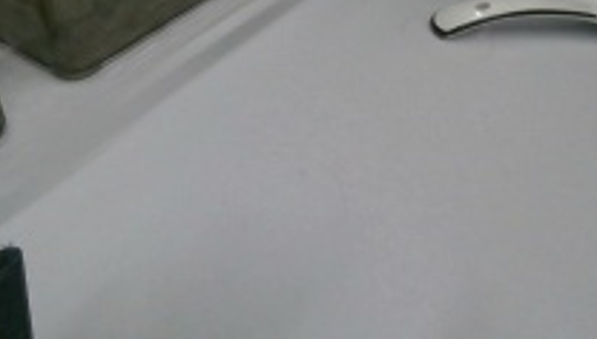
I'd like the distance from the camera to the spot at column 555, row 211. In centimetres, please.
Around 20.6 centimetres.
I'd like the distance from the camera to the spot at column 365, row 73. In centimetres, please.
Looks like 25.2 centimetres.
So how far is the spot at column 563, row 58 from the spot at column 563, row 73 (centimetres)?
Roughly 1.0 centimetres in a straight line.
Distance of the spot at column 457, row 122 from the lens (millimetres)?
Looks like 236 millimetres.
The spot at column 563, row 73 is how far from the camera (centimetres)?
It's about 26.5 centimetres away.
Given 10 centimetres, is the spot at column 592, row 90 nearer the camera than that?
nope
